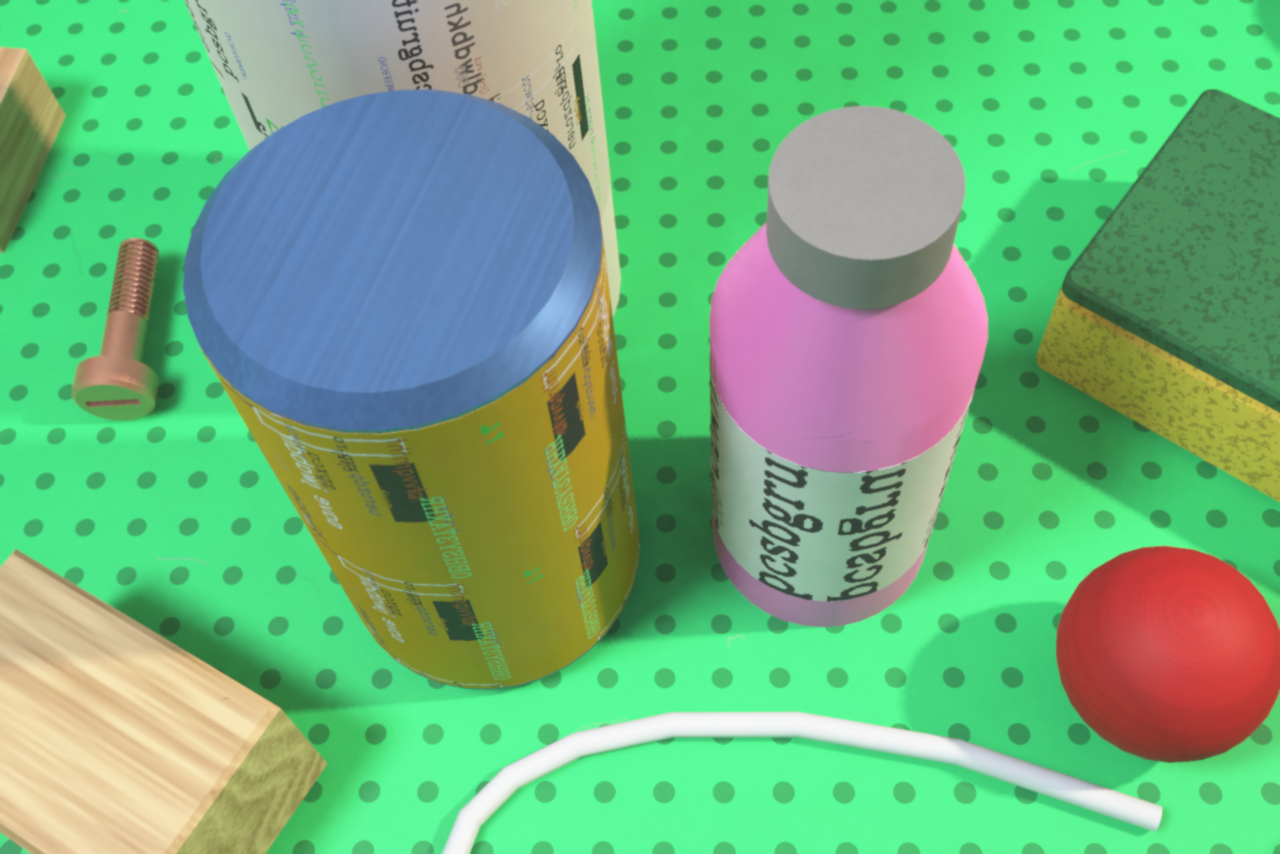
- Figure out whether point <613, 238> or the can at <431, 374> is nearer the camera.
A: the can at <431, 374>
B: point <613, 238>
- A
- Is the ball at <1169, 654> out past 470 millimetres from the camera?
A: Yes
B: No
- B
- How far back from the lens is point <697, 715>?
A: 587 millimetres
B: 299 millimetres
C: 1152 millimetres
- B
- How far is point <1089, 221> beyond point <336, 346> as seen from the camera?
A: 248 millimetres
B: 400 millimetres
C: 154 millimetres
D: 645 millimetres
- C
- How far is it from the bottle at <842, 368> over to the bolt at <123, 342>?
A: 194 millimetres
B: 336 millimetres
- A
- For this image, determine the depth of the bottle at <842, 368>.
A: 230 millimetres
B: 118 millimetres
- A
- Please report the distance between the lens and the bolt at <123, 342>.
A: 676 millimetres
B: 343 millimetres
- B
